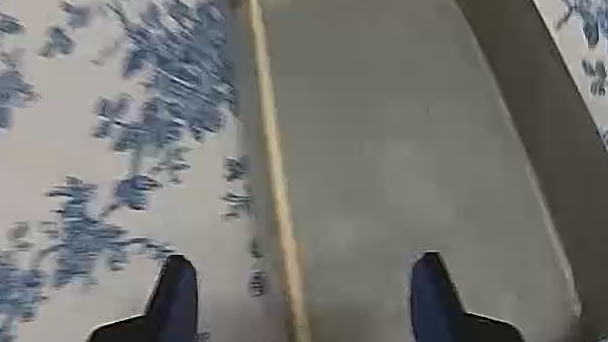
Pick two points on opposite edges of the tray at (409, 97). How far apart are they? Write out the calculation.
True span ≈ 13.3 cm
Opposite edges: (251, 178), (572, 80)
Span in pixels = √((572 − 251)² + (178 − 80)²) = 336 px
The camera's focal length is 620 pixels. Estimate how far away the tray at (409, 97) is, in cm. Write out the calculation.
Depth = focal length × true span / span in pixels = 620 × 13.3 / 336 = 24.5 cm
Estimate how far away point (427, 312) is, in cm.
10.7
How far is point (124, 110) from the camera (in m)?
0.262
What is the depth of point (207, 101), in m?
0.267
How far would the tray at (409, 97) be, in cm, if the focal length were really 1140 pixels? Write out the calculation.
Depth = focal length × true span / span in pixels = 1140 × 13.3 / 336 = 45.1 cm
